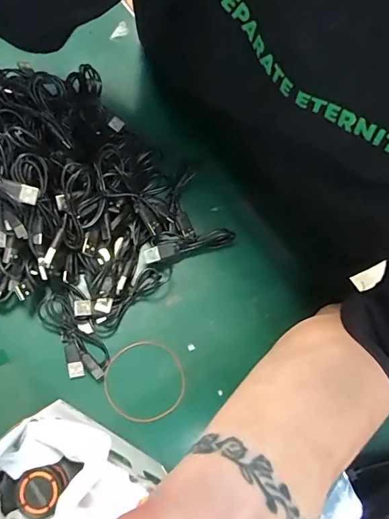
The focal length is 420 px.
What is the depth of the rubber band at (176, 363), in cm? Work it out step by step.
Edge pixels: (144, 340), (144, 424)
Physical span ≈ 6.9 cm
Span in the image = 424 − 340 = 84 px
Distance = focal length × physical span / span in the image = 420 × 6.9 / 84 = 34.5 cm
